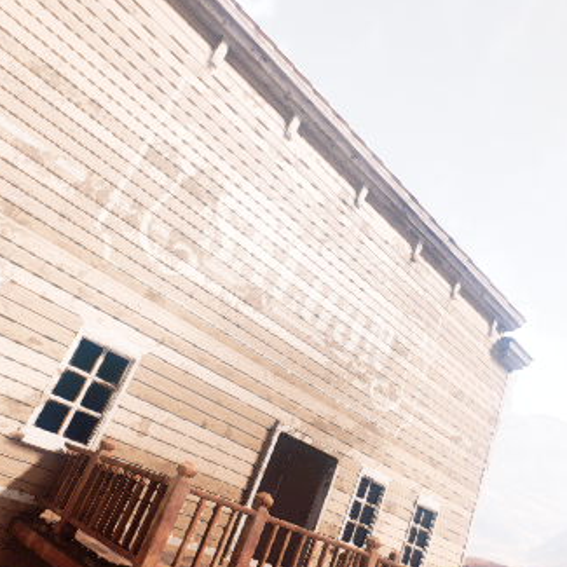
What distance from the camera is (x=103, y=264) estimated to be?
826 cm

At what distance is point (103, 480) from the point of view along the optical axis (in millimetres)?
6344

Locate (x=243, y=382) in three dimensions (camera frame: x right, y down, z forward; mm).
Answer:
(-611, 1701, 9410)

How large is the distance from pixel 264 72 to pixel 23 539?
7861mm

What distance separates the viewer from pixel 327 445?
1039 cm

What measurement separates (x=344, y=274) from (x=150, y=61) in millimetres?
4872

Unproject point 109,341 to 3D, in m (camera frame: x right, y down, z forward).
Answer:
(-2.35, 0.85, 8.16)

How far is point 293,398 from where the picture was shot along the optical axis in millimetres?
10007

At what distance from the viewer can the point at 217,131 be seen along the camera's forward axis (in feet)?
31.4

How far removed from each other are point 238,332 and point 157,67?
4206 mm

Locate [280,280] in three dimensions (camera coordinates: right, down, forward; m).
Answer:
(0.01, -0.02, 10.08)

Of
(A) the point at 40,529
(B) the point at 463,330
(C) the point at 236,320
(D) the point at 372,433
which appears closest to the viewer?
(A) the point at 40,529

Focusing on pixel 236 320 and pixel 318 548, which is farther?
pixel 318 548

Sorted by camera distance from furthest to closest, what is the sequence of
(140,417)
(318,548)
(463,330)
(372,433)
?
(463,330) → (372,433) → (318,548) → (140,417)

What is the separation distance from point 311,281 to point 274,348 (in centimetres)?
150

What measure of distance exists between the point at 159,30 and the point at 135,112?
4.62 ft

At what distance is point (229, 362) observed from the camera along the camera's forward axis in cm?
928

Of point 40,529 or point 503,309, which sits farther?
point 503,309

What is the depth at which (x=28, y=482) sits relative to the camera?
7.40 meters

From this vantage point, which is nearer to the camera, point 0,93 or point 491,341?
point 0,93

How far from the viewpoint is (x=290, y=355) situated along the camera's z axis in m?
10.1

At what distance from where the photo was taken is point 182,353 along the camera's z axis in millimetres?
8807

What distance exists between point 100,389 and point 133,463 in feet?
41.3
